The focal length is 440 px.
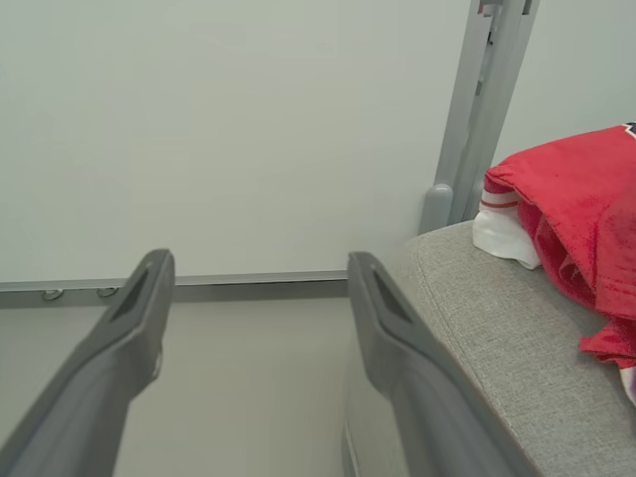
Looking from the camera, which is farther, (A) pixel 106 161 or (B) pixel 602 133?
(A) pixel 106 161

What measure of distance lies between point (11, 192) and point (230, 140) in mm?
338

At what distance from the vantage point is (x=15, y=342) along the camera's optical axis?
66.8 cm

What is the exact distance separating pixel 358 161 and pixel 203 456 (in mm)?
446

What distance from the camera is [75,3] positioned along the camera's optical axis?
46.2cm

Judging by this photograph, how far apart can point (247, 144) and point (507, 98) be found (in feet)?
1.144

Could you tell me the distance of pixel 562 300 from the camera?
0.309 metres

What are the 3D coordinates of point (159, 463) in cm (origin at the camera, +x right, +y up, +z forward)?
(-20.0, -28.7, 53.5)

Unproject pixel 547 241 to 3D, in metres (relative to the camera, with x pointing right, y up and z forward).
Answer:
(0.149, -0.002, 0.313)

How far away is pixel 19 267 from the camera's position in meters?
0.655

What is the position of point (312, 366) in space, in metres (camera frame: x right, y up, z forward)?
(-0.010, -0.195, 0.676)

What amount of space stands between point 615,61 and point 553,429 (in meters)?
0.550

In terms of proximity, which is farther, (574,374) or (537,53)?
(537,53)

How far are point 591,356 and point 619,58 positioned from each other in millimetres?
501

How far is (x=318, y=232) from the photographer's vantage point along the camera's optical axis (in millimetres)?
697

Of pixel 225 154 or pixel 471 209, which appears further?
pixel 471 209

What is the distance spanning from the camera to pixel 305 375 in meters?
0.661

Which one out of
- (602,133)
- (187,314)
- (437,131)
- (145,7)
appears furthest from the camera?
(187,314)

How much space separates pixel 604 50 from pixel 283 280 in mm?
540

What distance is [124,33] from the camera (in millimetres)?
491

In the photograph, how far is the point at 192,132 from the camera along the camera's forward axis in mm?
574

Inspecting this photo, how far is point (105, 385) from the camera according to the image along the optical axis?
2.77 inches

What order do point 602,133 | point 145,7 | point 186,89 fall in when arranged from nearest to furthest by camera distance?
point 602,133, point 145,7, point 186,89
